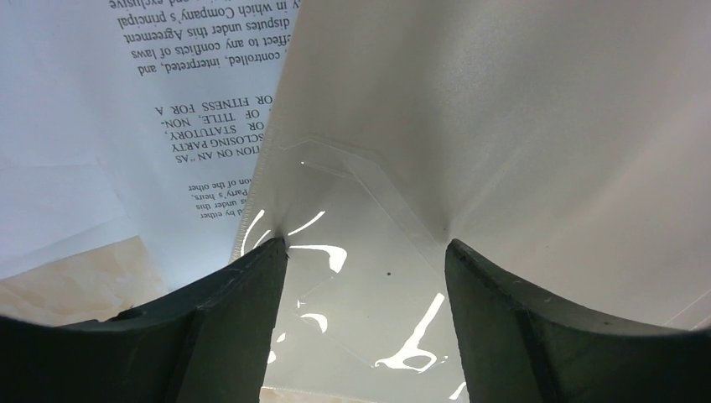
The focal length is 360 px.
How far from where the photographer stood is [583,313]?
0.077 m

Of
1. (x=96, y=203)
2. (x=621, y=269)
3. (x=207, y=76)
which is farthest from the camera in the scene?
(x=621, y=269)

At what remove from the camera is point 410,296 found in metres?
0.174

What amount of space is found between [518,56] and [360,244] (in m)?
0.091

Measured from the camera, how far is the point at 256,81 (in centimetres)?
11.3

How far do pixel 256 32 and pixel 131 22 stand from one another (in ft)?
0.114

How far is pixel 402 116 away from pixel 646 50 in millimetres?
82

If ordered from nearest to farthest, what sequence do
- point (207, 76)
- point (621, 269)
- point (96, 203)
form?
1. point (207, 76)
2. point (96, 203)
3. point (621, 269)

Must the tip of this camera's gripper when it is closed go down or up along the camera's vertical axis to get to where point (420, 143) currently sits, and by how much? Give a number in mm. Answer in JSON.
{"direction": "up", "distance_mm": 40}

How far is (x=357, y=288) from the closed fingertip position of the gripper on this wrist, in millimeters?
29

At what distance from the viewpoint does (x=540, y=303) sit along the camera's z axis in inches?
3.24

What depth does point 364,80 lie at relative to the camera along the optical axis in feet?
0.379

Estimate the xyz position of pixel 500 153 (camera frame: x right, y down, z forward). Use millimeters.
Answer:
(51, -18, 134)

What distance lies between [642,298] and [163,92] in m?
0.239

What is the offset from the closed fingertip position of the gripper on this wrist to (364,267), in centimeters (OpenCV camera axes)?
(0.1, 1.0, 1.2)

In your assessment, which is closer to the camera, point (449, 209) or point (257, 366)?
point (257, 366)

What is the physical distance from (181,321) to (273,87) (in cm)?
7.5

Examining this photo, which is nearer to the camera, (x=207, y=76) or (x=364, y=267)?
(x=207, y=76)

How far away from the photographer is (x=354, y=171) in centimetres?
13.4

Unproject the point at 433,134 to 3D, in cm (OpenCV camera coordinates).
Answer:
(2.5, -2.4, 12.8)

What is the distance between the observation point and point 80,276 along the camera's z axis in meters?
0.154

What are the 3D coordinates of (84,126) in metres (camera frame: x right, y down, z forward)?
(-0.091, -0.025, 0.117)

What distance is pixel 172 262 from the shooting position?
0.499 ft

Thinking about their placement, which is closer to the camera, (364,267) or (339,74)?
(339,74)

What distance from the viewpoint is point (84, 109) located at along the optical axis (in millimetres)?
114

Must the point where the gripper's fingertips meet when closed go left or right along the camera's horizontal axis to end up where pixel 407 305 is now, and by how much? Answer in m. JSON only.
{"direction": "right", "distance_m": 0.023}

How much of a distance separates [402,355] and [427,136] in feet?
0.431
